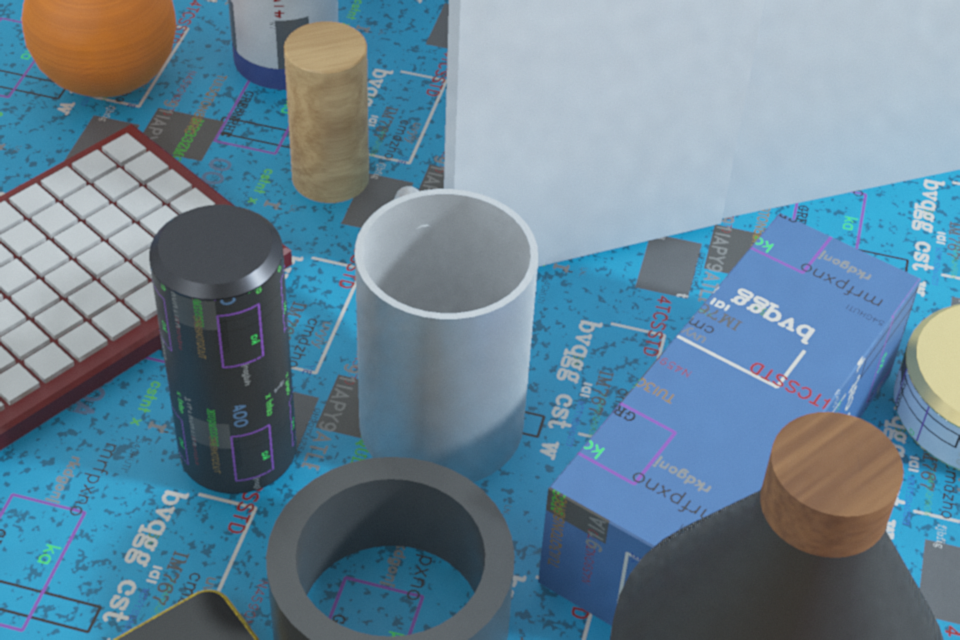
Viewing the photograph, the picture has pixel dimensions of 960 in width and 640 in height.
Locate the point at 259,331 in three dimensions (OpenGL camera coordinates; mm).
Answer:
(-89, -5, -685)

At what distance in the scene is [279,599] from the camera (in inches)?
26.22

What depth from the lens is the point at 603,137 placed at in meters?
0.807

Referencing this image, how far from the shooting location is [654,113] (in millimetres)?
808

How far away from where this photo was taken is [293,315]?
83.3cm

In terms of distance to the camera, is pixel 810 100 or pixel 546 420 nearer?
pixel 546 420

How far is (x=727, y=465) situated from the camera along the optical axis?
27.29 inches

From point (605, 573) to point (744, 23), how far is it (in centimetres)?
26.6

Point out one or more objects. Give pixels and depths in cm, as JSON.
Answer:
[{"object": "mug", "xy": [444, 360], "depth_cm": 70.2}, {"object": "box", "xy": [724, 403], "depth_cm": 71.5}]

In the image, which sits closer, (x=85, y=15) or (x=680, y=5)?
(x=680, y=5)

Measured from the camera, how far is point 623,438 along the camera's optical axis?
70.1 cm

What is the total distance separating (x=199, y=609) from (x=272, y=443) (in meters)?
0.078

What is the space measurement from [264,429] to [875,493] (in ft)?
1.286

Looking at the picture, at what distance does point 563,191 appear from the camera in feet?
2.706

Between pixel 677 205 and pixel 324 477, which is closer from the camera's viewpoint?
pixel 324 477

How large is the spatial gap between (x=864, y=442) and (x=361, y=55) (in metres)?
0.491

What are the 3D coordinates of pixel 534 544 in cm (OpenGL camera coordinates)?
(2.4, -9.8, -74.6)

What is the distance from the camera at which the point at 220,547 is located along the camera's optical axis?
29.11 inches
